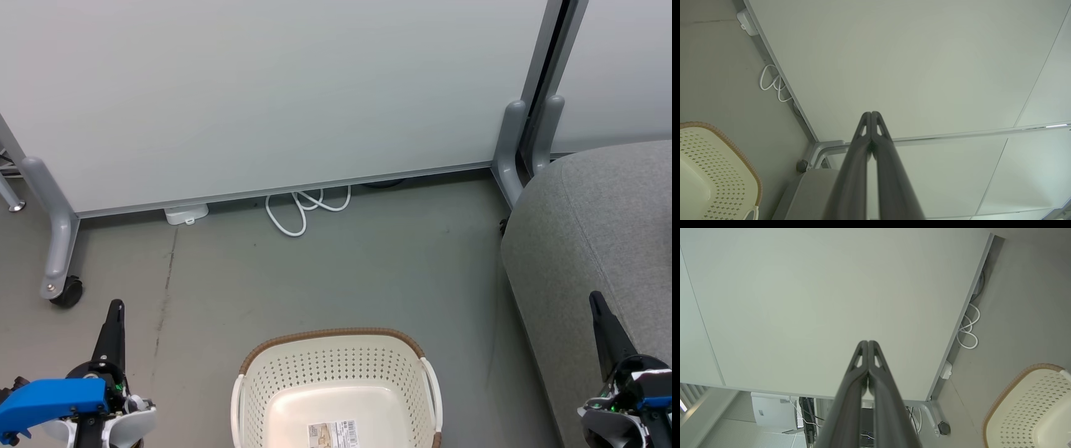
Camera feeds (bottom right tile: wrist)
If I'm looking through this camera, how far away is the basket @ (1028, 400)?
around 40.5 cm
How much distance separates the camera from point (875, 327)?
around 77.3 cm
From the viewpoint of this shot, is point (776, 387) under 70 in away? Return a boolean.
true
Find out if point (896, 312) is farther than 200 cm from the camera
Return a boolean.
false
